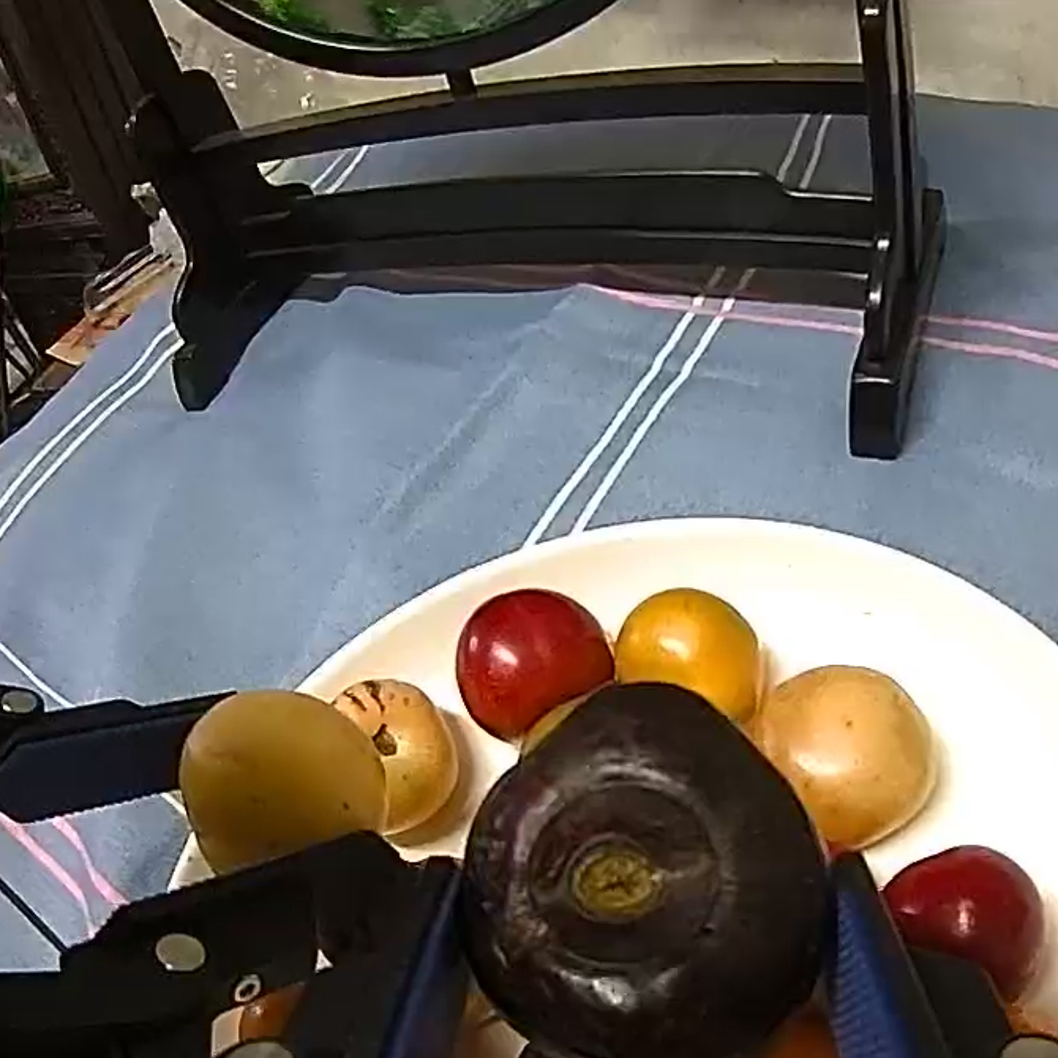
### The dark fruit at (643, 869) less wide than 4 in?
Yep.

